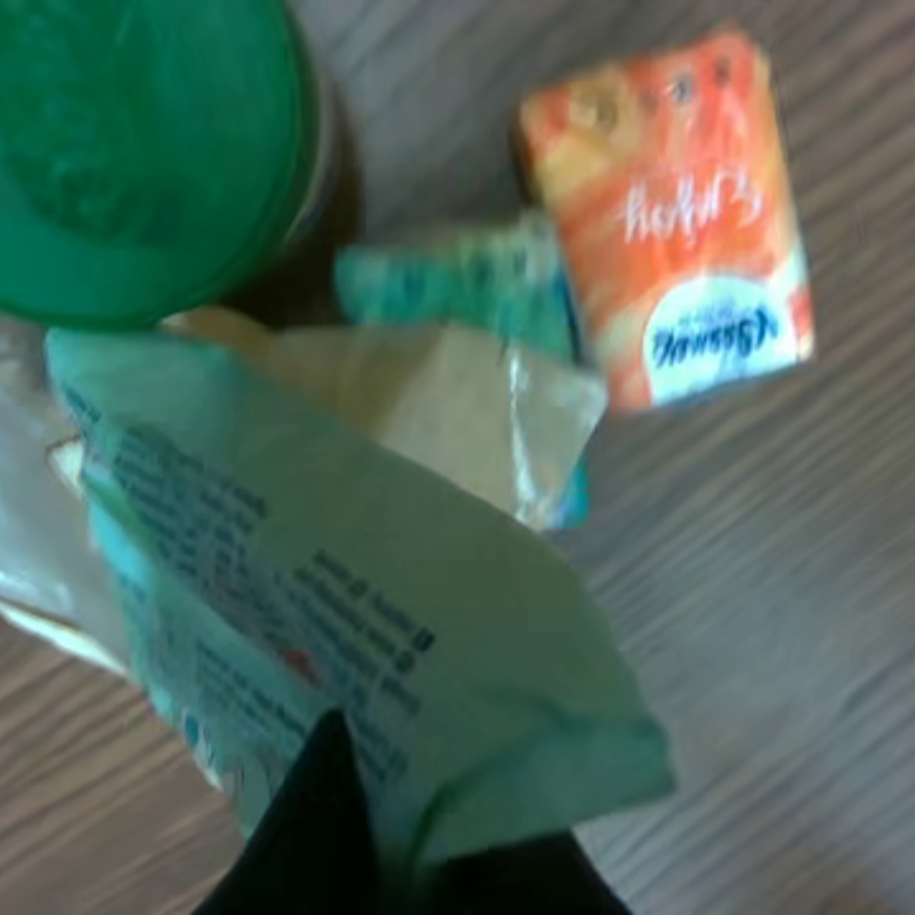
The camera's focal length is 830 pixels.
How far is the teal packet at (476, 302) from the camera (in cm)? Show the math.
Actual size: about 4.8 cm
Edge pixels: (360, 325), (570, 285)
Size in pixels = sqrt((570 - 360)^2 + (325 - 285)^2) = 214 px
Distance = focal length * actual size / size in pixels = 830 * 4.8 / 214 = 18.6 cm
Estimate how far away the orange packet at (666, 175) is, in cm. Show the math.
Actual size: about 7.5 cm
Edge pixels: (632, 61), (729, 382)
Size in pixels = sqrt((729 - 632)^2 + (382 - 61)^2) = 335 px
Distance = focal length * actual size / size in pixels = 830 * 7.5 / 335 = 18.6 cm
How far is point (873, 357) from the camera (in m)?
0.22
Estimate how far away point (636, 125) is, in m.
0.18
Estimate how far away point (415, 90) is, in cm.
19.6
